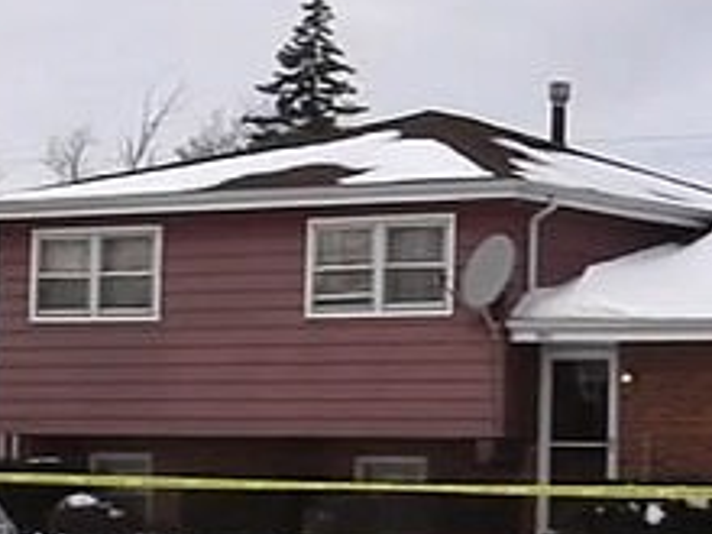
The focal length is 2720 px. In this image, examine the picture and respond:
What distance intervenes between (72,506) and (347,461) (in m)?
4.67

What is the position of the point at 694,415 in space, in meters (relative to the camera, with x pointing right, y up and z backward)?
(3.81, -1.68, -30.86)

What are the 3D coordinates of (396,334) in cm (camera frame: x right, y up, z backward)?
(47, -80, -3189)

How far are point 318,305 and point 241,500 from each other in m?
2.65

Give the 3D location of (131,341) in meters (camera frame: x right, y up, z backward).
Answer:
(-2.80, -0.93, -33.81)

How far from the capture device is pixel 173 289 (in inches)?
1326

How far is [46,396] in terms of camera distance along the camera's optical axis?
3412 cm

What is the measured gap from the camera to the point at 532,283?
105 feet

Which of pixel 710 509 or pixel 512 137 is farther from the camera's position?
pixel 512 137

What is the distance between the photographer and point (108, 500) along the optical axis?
30.9 meters

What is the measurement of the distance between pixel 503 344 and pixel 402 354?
1.25 meters

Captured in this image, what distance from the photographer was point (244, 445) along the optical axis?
33.5 m

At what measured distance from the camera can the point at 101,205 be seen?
34.0 metres

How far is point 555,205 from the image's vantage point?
32.0 metres

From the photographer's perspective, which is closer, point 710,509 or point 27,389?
point 710,509

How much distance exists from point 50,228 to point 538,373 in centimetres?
683

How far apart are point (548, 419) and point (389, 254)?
2685mm

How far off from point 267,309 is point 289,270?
0.55 meters

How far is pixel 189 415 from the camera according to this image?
3326 centimetres

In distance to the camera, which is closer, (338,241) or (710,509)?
(710,509)

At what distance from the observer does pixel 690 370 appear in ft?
101
